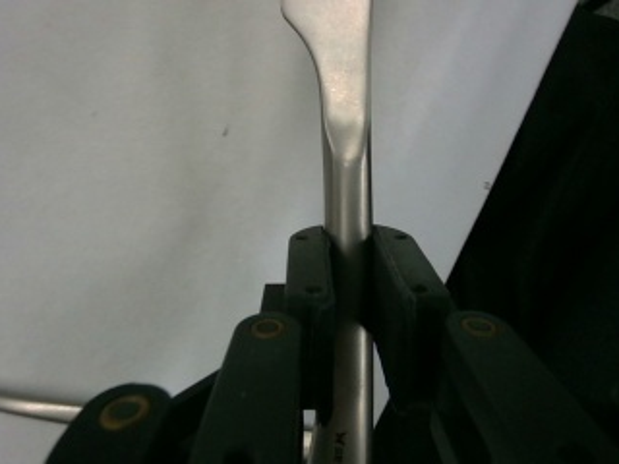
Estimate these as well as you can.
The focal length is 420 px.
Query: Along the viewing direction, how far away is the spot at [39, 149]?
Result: It's roughly 14 centimeters from the lens.
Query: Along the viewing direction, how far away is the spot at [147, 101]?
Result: It's roughly 14 centimeters from the lens.
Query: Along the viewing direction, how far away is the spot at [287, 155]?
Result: It's roughly 15 centimeters from the lens.
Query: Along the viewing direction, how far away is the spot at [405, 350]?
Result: It's roughly 7 centimeters from the lens.
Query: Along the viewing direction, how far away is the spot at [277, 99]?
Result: It's roughly 15 centimeters from the lens.
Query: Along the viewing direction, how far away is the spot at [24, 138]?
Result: It's roughly 14 centimeters from the lens.
